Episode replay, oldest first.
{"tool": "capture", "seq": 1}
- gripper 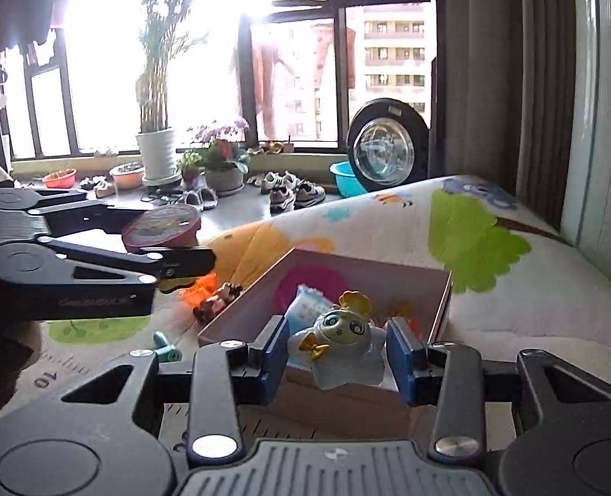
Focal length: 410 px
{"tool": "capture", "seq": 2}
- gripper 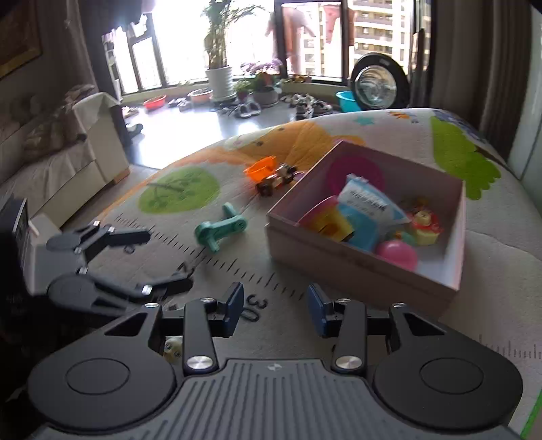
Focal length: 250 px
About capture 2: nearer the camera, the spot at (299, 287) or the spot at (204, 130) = the spot at (299, 287)
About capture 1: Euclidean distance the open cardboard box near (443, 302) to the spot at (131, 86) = 3.39m
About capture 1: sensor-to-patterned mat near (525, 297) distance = 0.44m
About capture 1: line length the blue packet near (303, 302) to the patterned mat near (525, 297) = 0.27m
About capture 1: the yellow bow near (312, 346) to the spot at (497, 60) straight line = 0.79m
